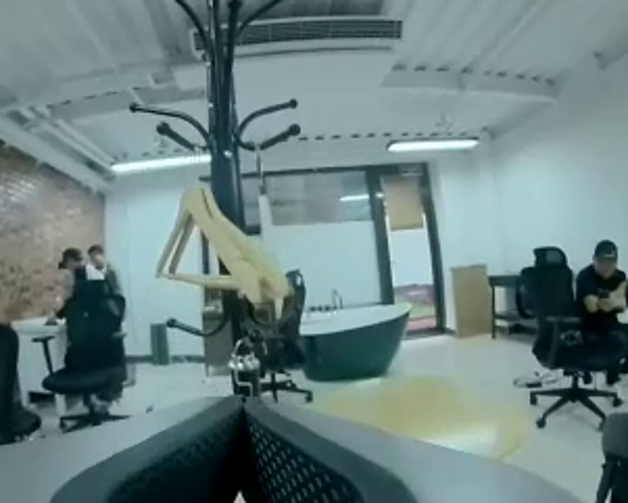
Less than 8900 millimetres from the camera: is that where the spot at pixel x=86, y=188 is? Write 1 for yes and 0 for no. 1
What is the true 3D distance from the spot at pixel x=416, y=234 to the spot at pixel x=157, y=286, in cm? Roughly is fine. 457 centimetres
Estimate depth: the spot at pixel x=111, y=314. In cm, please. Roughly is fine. 260 centimetres
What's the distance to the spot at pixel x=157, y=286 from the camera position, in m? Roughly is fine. 4.95 metres
